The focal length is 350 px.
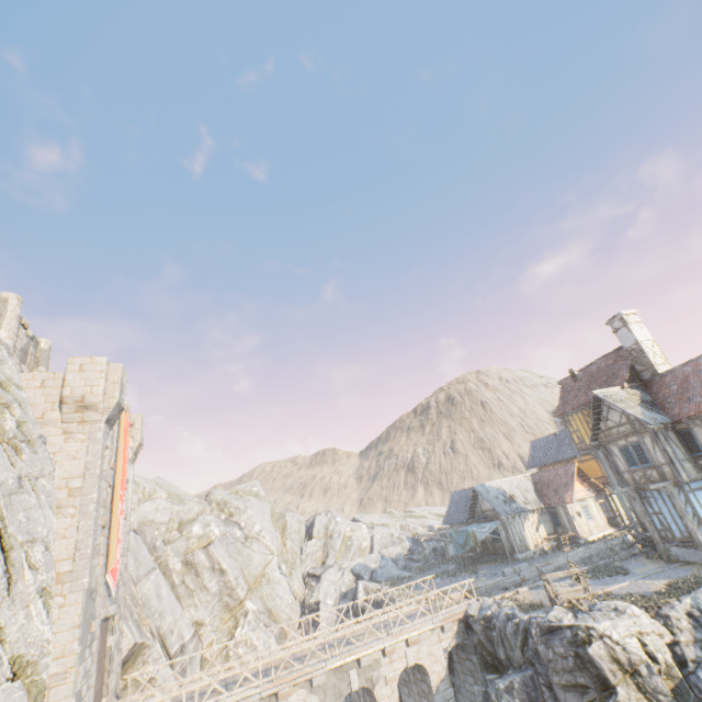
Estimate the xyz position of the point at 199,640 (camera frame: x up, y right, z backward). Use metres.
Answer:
(-21.07, -11.08, -25.59)

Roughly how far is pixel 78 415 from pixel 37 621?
32.4 ft

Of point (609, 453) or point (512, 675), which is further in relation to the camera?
point (609, 453)

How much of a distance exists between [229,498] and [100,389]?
2707 centimetres

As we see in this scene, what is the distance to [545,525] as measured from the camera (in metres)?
32.3

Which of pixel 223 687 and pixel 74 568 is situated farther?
pixel 223 687

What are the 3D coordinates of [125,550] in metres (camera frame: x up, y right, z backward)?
(-11.49, -13.00, -20.25)

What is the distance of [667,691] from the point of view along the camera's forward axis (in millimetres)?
11852

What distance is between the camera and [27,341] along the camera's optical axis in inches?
820

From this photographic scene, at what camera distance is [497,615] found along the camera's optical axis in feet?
58.3

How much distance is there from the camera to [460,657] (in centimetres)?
2008

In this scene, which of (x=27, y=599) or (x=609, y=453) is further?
(x=609, y=453)

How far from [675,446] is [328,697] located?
22148 millimetres

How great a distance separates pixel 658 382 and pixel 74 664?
32.1 m

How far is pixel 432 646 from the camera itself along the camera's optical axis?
18422 millimetres

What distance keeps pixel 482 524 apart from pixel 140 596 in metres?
26.8

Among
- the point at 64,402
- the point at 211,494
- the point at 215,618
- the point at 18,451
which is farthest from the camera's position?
the point at 211,494

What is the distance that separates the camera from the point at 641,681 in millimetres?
12297

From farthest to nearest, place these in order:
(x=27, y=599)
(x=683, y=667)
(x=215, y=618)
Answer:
(x=215, y=618)
(x=683, y=667)
(x=27, y=599)

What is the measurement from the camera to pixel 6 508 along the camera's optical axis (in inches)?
326

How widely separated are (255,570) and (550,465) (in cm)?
3223

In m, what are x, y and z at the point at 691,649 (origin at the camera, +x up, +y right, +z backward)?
(-10.45, 11.91, -12.27)

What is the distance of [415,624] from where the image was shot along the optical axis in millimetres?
18703
